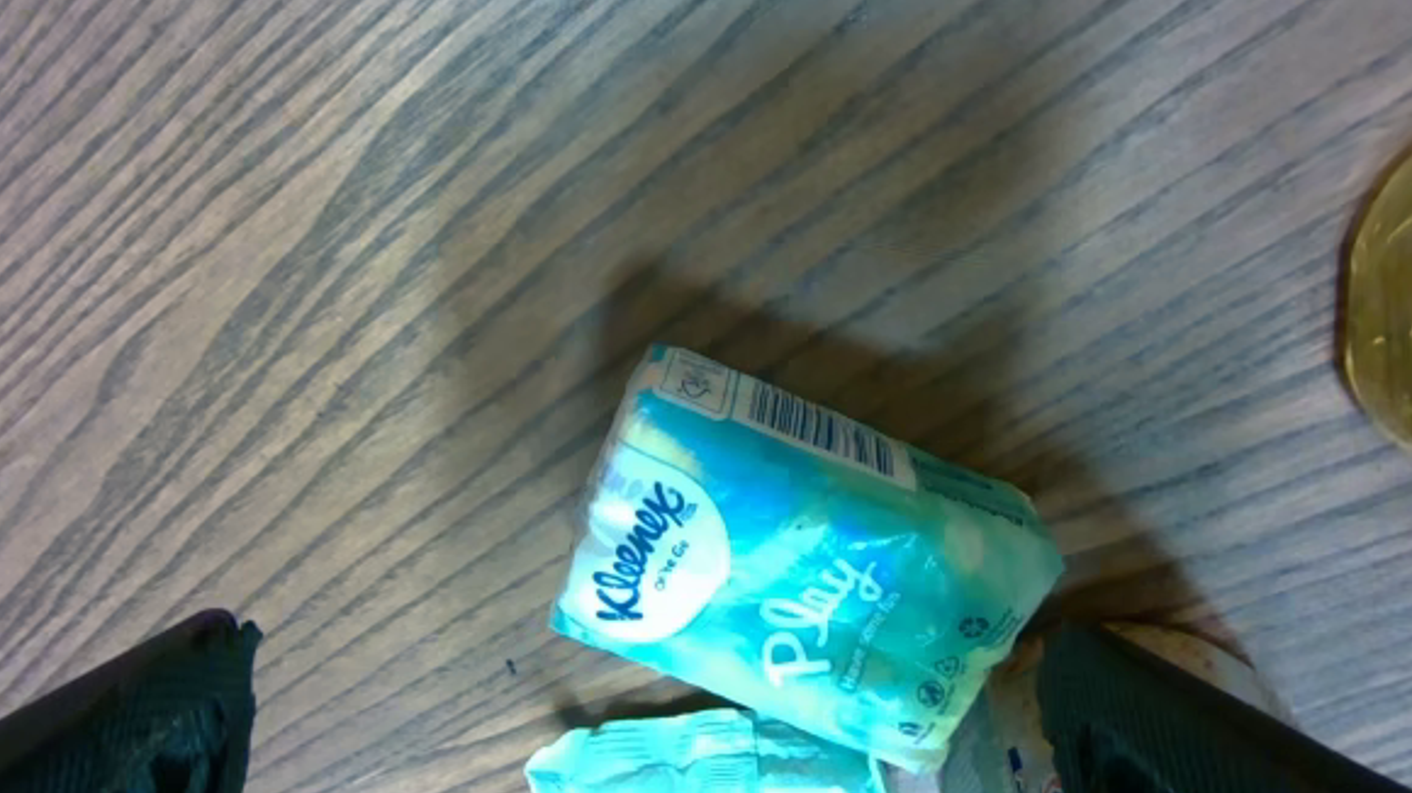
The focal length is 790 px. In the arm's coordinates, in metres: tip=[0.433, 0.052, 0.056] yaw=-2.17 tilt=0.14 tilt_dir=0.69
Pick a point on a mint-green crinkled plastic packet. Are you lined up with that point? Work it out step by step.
Mint-green crinkled plastic packet: pixel (809, 567)
Where the gripper would land: (692, 512)
Error right in the picture ≈ 0.019 m
Error up in the picture ≈ -0.008 m
Picture right, in the arm's axes = (cos(yaw), sin(yaw)) = (cos(-2.17), sin(-2.17)) = (-0.564, -0.826)
Picture up, in the arm's axes = (-sin(yaw), cos(yaw)) = (0.826, -0.564)
Move = error right * picture right + error up * picture up = 0.019 * (-0.564, -0.826) + (-0.008) * (0.826, -0.564) = (-0.017, -0.011) m
Target = tip + move = (0.433, 0.052) + (-0.017, -0.011) = (0.416, 0.041) m
Length of the move = sqrt((-0.017)^2 + (-0.011)^2) = 0.02025 m
Lined up (within 0.02 m)? 0.02025 >= 0.02, so no
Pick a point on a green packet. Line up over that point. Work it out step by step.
Green packet: pixel (716, 757)
Where the gripper would land: (692, 512)
Error right in the picture ≈ 0.004 m
Error up in the picture ≈ -0.076 m
Picture right, in the arm's axes = (cos(yaw), sin(yaw)) = (cos(-2.17), sin(-2.17)) = (-0.564, -0.826)
Picture up, in the arm's axes = (-sin(yaw), cos(yaw)) = (0.826, -0.564)
Move = error right * picture right + error up * picture up = 0.004 * (-0.564, -0.826) + (-0.076) * (0.826, -0.564) = (-0.065, 0.040) m
Target = tip + move = (0.433, 0.052) + (-0.065, 0.040) = (0.368, 0.092) m
Length of the move = sqrt((-0.065)^2 + 0.040^2) = 0.076 m
Lined up before the move (within 0.02 m)? 0.076 >= 0.02, so no
